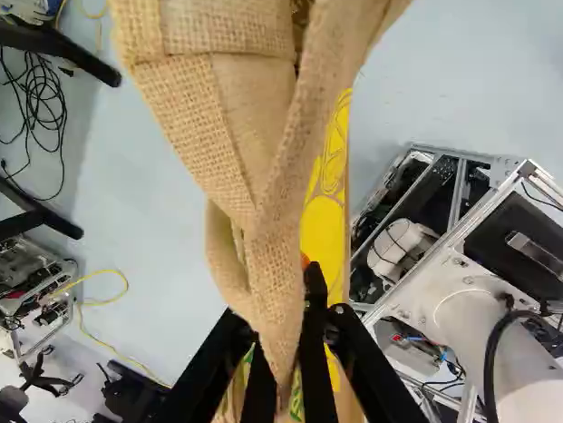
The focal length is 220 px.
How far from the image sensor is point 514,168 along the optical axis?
0.330 metres

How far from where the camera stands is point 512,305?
390mm

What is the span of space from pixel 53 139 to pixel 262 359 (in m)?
1.475

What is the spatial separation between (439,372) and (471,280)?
0.424 m

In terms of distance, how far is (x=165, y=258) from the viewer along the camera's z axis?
1.205 meters

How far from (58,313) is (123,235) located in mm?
714

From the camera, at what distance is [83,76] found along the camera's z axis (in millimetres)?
913

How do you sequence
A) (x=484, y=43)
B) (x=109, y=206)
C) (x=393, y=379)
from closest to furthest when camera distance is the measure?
(x=393, y=379) < (x=484, y=43) < (x=109, y=206)

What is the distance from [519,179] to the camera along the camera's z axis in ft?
1.085

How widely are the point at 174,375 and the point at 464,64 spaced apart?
2.380m

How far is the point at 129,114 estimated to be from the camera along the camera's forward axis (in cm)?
94.9

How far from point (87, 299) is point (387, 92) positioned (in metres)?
2.037

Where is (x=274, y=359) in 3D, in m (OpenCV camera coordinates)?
(-0.003, 0.056, 0.080)

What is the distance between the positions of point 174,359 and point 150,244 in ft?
3.081

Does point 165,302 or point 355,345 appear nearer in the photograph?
point 355,345

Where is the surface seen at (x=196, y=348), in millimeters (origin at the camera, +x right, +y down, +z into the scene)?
(-570, 919, 1442)

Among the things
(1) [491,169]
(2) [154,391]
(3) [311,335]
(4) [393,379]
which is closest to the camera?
(4) [393,379]

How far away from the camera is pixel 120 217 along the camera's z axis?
114.8 centimetres

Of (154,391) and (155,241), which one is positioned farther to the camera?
(154,391)

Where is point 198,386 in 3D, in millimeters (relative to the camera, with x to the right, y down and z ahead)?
(-34, 71, 86)

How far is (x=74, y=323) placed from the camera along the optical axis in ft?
5.074

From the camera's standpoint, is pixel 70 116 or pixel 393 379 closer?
pixel 393 379

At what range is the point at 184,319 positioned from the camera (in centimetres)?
135.9
